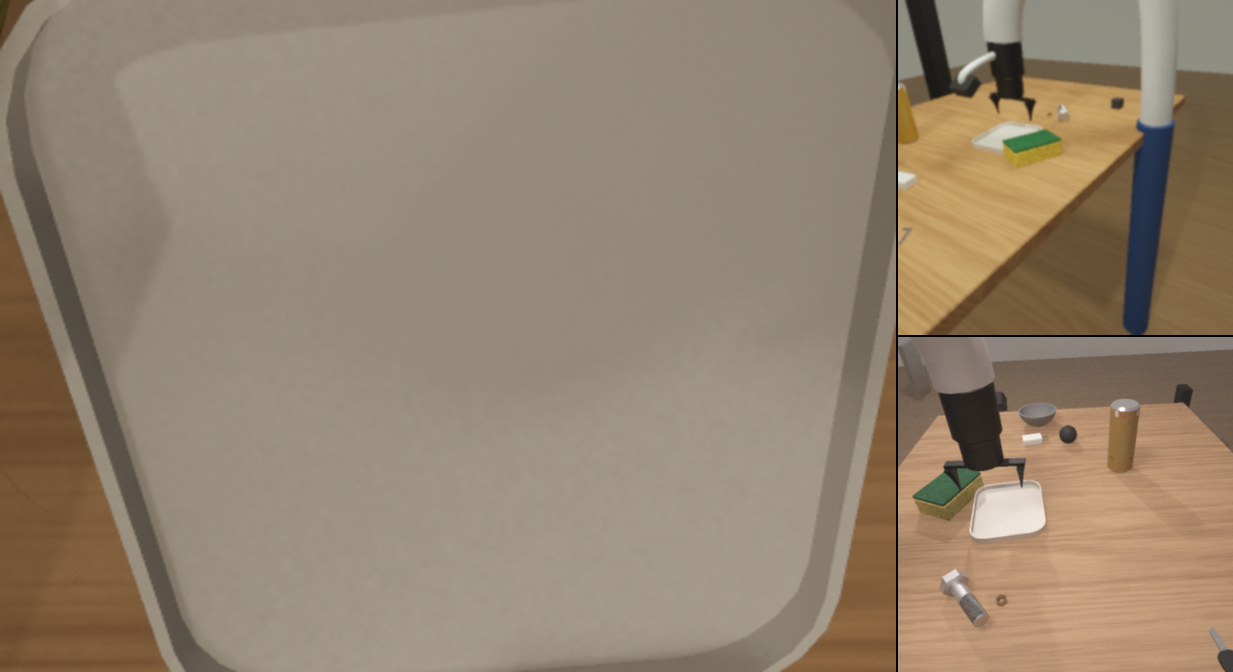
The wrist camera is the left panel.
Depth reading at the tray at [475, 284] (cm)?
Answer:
16 centimetres
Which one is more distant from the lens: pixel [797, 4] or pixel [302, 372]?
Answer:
pixel [302, 372]
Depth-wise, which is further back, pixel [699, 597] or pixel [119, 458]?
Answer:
pixel [699, 597]
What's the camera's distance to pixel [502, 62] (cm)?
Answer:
14 centimetres
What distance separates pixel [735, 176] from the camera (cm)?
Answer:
15 centimetres
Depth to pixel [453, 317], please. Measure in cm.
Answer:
16 centimetres
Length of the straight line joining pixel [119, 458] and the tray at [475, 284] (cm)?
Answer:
6 centimetres
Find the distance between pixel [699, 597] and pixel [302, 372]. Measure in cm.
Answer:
9 centimetres
